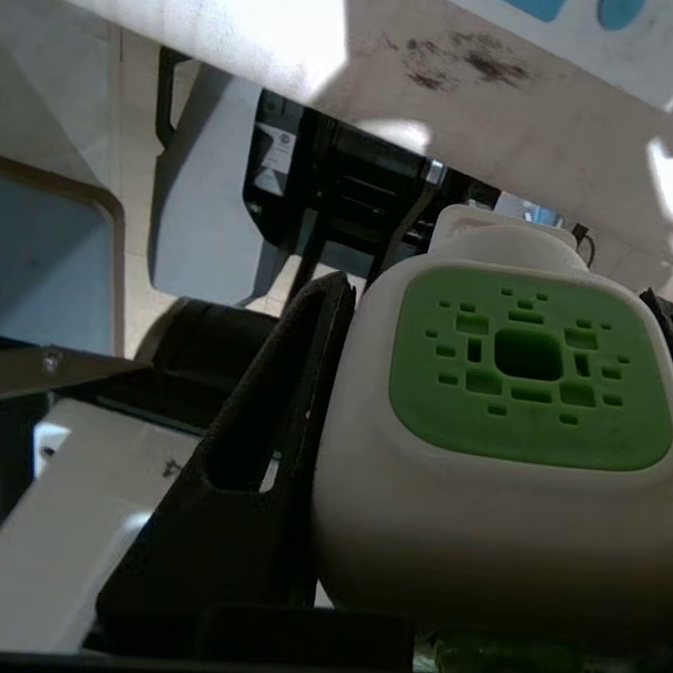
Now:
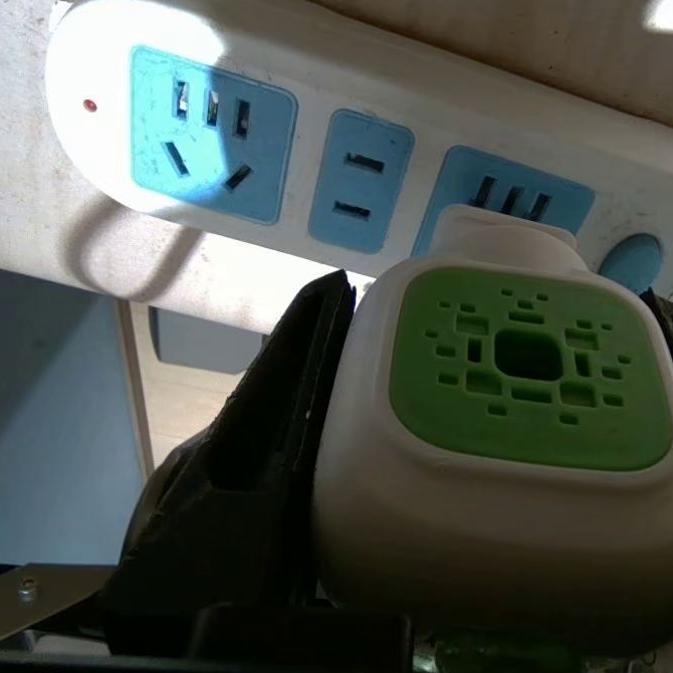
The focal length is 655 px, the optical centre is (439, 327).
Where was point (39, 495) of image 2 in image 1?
hidden
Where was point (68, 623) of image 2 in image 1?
[85, 391]
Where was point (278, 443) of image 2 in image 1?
on the gripper
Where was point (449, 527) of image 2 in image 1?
moved
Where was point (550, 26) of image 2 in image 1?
out of view
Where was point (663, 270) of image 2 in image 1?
[650, 2]
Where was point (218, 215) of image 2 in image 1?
out of view
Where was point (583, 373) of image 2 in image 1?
on the gripper
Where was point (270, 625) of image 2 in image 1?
on the gripper
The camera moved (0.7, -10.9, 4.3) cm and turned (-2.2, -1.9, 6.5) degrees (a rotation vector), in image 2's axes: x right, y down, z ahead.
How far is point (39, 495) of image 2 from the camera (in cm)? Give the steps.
Same point in image 1: hidden, so can't triangulate
Estimated depth ~ 108.4 cm
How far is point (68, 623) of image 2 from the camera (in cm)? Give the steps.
Same point in image 1: (85, 391)
Lens distortion: small
With the camera's turn undone = (85, 391) rotated by (2.2, 1.9, -6.5) degrees = (122, 402)
Shift in y = 402 - 623 = -221 px
Pixels from centre = 402 - 327 = 75 px
Depth = (focal length * move down - pixels from centre * move ahead) / shift = (655 * (-10.9) - 75 * 4.3) / (-221) = (-7139.5 - 322.5) / (-221) = -7462 / (-221) = 33.8 cm
